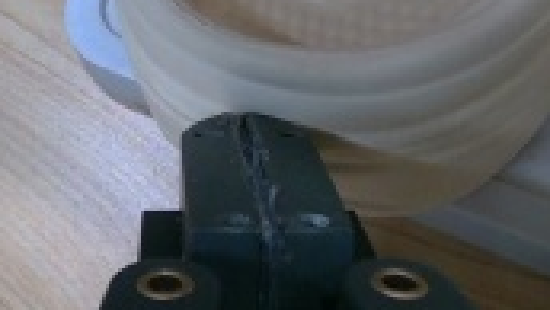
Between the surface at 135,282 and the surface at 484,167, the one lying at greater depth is the surface at 484,167.
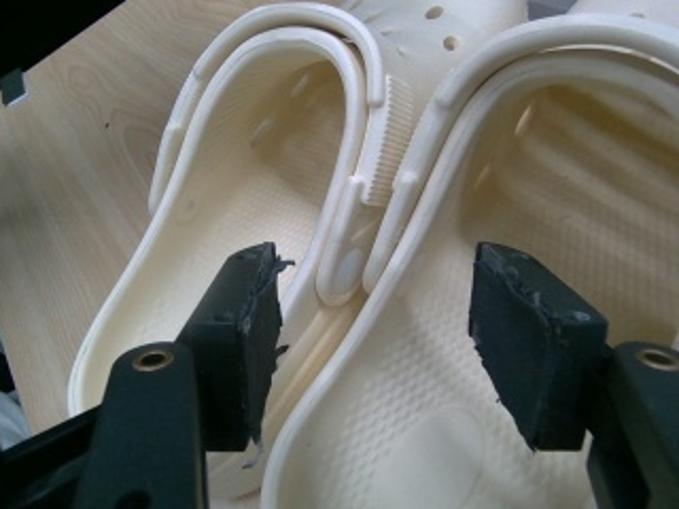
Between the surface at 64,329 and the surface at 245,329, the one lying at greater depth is the surface at 64,329.
